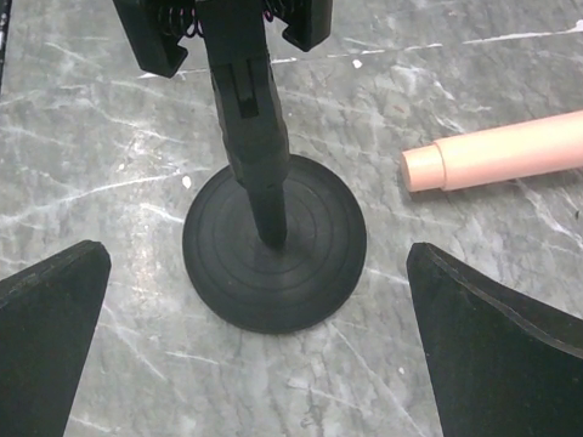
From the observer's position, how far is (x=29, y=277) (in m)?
0.111

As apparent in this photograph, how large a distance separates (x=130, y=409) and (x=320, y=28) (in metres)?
0.248

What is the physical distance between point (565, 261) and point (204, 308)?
0.214 meters

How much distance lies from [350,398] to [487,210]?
140 mm

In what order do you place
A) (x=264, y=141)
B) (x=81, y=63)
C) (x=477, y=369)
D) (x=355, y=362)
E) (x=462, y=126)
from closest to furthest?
1. (x=477, y=369)
2. (x=264, y=141)
3. (x=355, y=362)
4. (x=462, y=126)
5. (x=81, y=63)

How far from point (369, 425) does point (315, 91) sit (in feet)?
0.689

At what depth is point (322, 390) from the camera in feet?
0.972

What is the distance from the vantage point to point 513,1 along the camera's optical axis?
376 millimetres

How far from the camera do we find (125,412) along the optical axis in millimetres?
295

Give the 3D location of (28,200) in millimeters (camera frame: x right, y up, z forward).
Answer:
(-172, 11, 337)

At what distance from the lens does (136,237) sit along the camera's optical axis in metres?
0.327

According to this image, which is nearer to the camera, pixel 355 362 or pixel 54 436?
pixel 54 436

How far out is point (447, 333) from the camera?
0.393 feet

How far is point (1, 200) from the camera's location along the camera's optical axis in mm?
337

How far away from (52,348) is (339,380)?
20.7 cm

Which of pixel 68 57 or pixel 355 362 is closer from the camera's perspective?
pixel 355 362

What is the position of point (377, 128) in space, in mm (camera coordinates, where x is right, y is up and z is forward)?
(56, 60, 347)

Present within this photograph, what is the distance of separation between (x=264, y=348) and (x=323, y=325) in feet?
0.120

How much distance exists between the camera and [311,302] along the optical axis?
0.302 m

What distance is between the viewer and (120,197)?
0.336m

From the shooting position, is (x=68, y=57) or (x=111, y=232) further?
(x=68, y=57)

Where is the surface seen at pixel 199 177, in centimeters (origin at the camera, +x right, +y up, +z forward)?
(-6.0, 2.6, 33.9)

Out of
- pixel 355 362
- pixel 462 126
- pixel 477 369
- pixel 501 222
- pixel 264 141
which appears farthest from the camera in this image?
pixel 462 126
